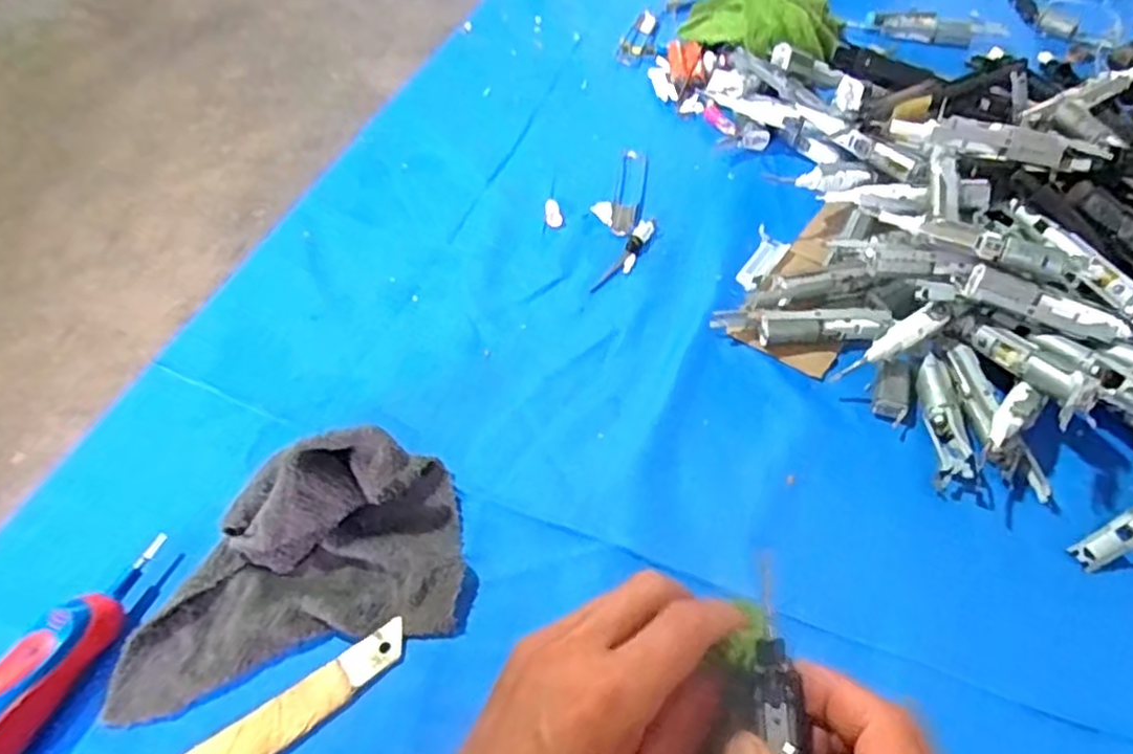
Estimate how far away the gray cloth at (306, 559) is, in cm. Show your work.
Edge pixels: (111, 681), (471, 576)
Actual size ≈ 17.1 cm
Size in the image = √((471 − 111)² + (681 − 576)²) = 375 px
Focal length ≈ 710 px
Depth = focal length × actual size / size in the image = 710 × 17.1 / 375 = 32.4 cm
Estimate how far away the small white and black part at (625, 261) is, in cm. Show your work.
Edge pixels: (644, 219), (596, 291)
Actual size ≈ 5.9 cm
Size in the image = √((644 − 596)² + (291 − 219)²) = 87 px
Depth = focal length × actual size / size in the image = 710 × 5.9 / 87 = 48.1 cm
